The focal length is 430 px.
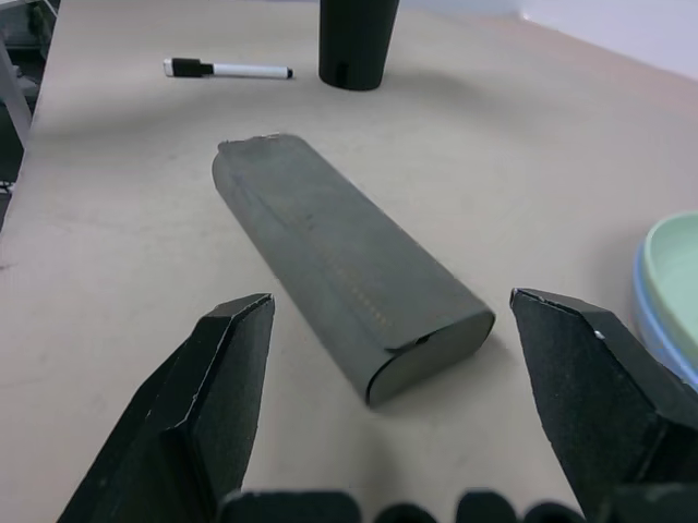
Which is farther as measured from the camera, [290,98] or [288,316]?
[290,98]

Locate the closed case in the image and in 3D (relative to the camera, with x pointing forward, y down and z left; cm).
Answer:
[343, 258], at (16.2, -0.2, 0.0)

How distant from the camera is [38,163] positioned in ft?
0.754

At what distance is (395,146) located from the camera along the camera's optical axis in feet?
0.977

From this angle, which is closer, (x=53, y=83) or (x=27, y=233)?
(x=27, y=233)

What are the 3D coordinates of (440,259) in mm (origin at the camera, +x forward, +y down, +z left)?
(210, -2, -47)

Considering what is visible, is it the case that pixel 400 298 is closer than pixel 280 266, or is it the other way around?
pixel 400 298

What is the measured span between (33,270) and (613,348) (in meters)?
0.200

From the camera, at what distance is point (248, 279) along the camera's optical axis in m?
0.183

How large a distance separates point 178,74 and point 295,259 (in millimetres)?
253

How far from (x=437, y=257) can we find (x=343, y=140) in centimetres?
12.6

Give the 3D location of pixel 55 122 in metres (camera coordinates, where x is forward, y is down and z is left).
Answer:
(0.265, -0.088, 0.181)

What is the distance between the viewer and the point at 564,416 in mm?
79

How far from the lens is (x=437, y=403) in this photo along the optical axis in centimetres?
15.0

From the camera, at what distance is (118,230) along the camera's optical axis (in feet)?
0.644

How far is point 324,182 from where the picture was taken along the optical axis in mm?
204

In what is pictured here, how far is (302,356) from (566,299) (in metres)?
0.096

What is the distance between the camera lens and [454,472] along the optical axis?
5.22 inches
